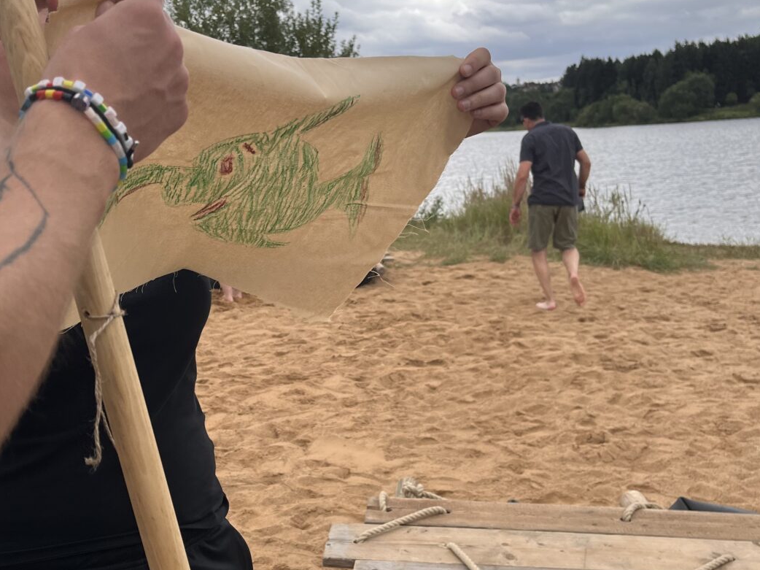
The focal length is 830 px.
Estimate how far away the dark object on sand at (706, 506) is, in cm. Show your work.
Edges: (668, 508), (757, 512)
True span ≈ 37.5 cm
Span in the image = sqrt((757 - 668)^2 + (512 - 508)^2) = 89 px
Depth = focal length * true span / span in the image = 830 * 37.5 / 89 = 349.7 cm
